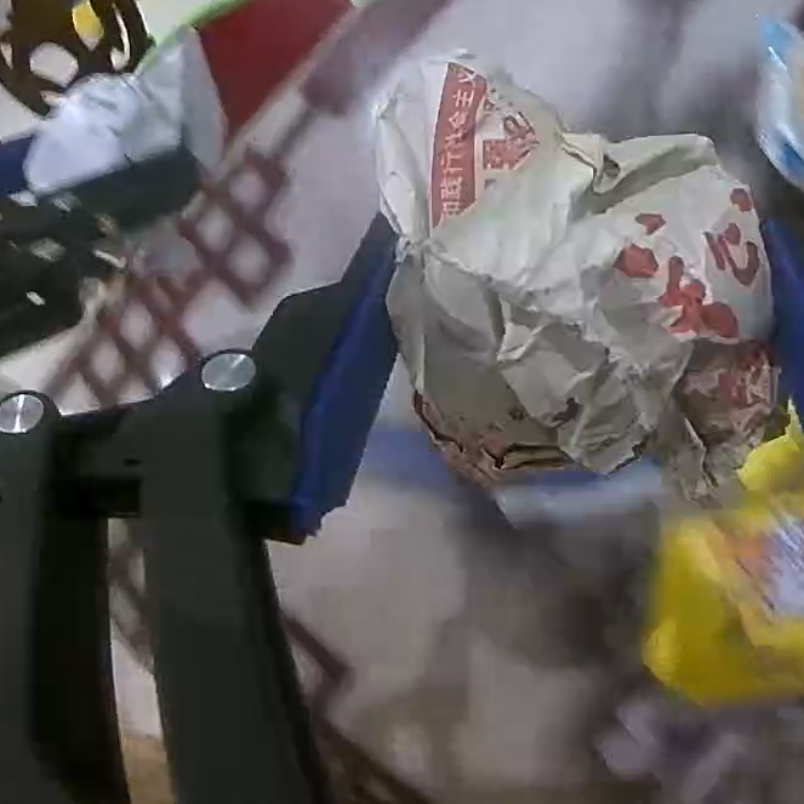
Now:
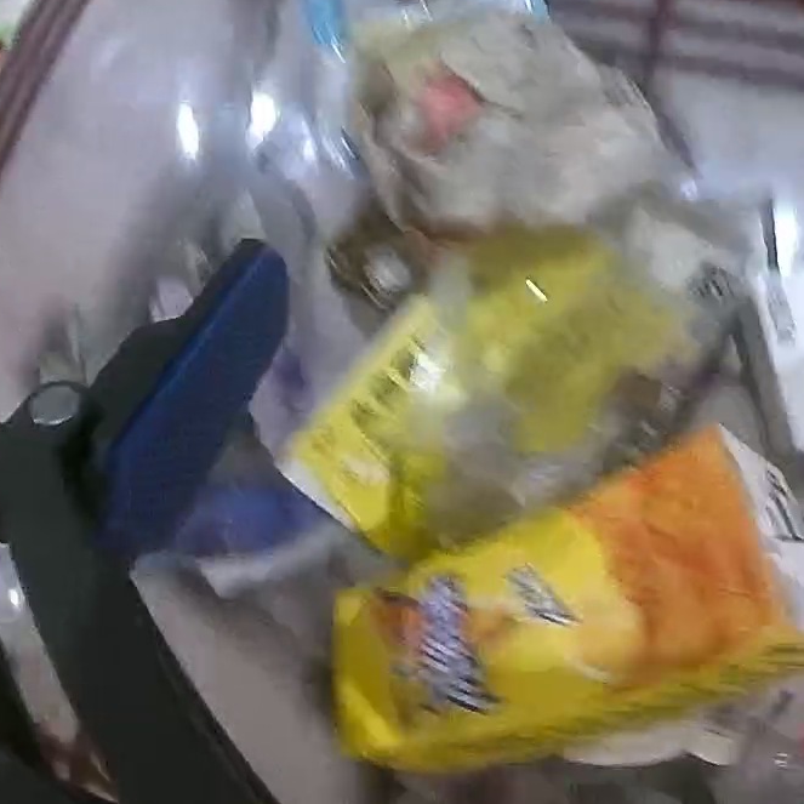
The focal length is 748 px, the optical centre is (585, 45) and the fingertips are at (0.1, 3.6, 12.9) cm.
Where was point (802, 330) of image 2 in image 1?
out of view
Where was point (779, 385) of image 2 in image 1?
out of view
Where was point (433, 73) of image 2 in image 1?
out of view
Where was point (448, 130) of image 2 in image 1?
out of view
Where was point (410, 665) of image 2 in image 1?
[749, 588]
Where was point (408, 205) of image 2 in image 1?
out of view
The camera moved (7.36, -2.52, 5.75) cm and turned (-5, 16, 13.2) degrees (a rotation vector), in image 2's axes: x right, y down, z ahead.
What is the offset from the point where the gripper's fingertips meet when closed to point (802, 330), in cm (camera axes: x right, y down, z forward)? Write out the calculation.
In image 1: out of view, so can't triangulate
Estimated depth ≈ 18.8 cm
Right of the camera ≈ 5.9 cm
Down from the camera ≈ 7.8 cm
From the fingertips = (right, down, depth) - fingertips = (5.9, 7.8, 18.8) - (0.1, 3.6, 12.9) = (5.8, 4.2, 5.9) cm
Between the fingers? no
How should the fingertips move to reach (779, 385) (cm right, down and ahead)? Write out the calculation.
In image 1: out of view, so can't triangulate
Estimated depth ≈ 18.1 cm
Right of the camera ≈ 5.2 cm
Down from the camera ≈ 9.1 cm
From the fingertips = (right, down, depth) - fingertips = (5.2, 9.1, 18.1) - (0.1, 3.6, 12.9) = (5.1, 5.5, 5.2) cm
Between the fingers? no
